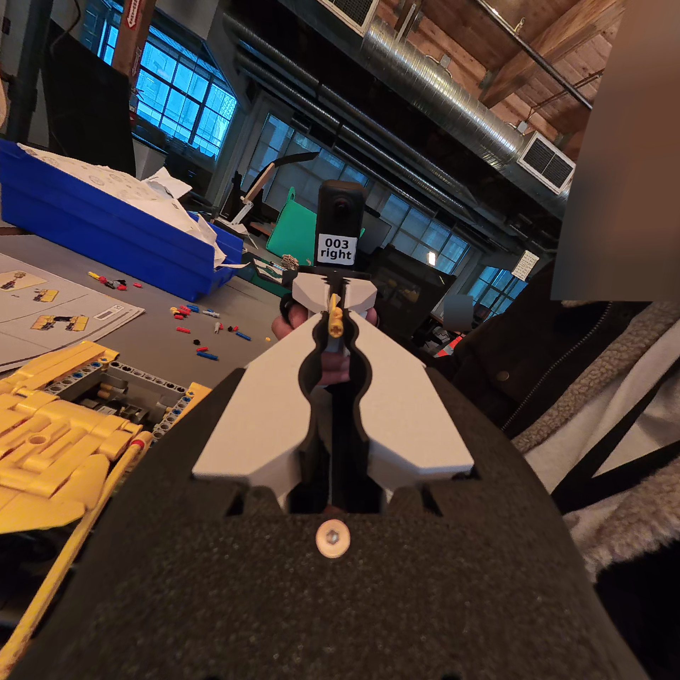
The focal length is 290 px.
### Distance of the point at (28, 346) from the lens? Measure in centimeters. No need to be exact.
about 23 cm

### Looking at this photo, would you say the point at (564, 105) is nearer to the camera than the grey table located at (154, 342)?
no

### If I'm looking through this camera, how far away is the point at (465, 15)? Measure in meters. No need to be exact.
about 2.88 m

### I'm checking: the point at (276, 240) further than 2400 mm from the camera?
no

